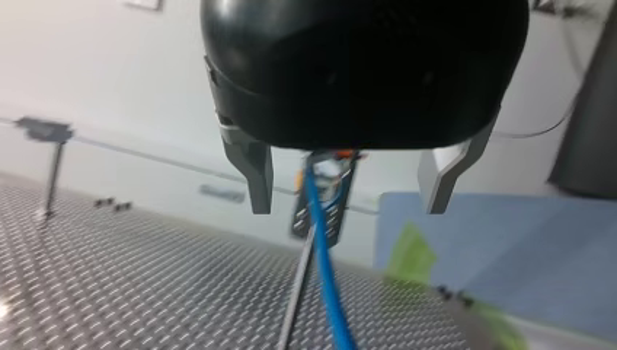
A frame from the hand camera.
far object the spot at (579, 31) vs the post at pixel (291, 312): The spot at (579, 31)
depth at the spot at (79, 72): 1.399 m
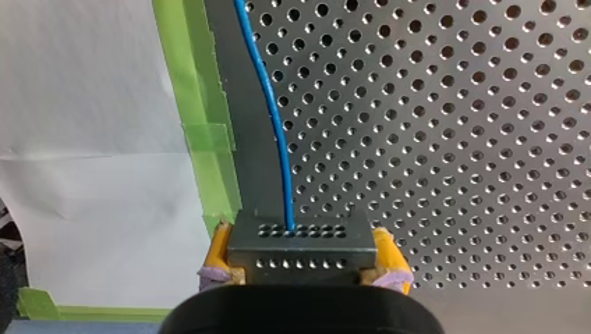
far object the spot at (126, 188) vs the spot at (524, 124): The spot at (126, 188)
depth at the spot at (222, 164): 0.362 m
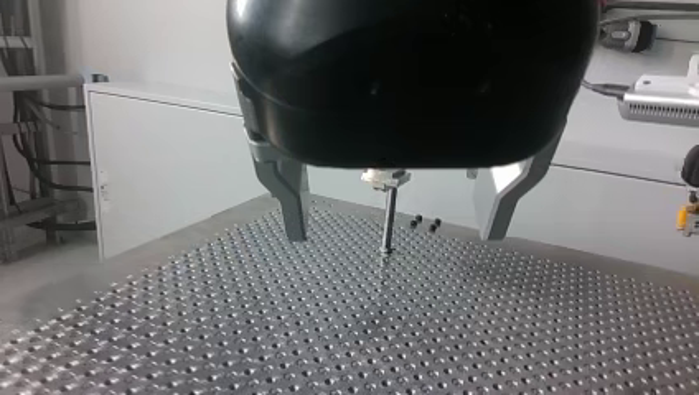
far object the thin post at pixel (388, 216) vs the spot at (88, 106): The spot at (88, 106)
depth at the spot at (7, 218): 1.891 m
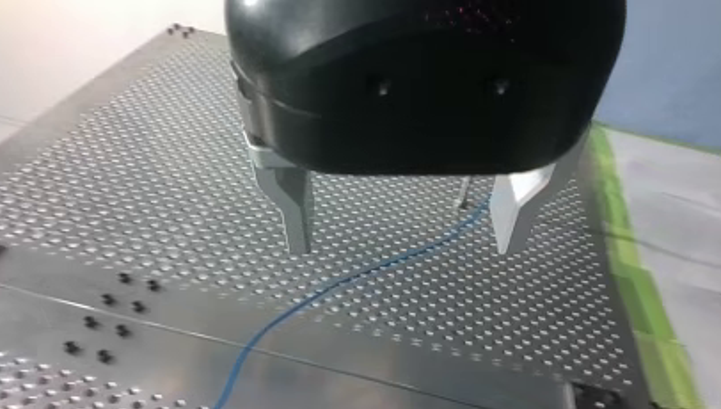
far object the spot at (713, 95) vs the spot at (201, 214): The spot at (713, 95)
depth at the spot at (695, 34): 1.142 m
